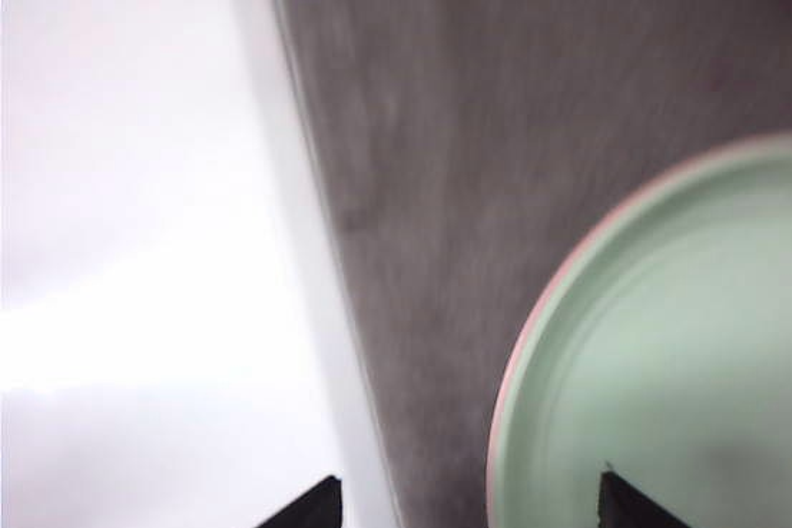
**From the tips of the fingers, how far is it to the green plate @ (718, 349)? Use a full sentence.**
The Euclidean distance from the gripper fingertips to the green plate @ (718, 349) is 13.2 cm.

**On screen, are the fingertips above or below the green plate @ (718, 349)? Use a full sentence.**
The fingertips appear below the green plate @ (718, 349) in the photo.

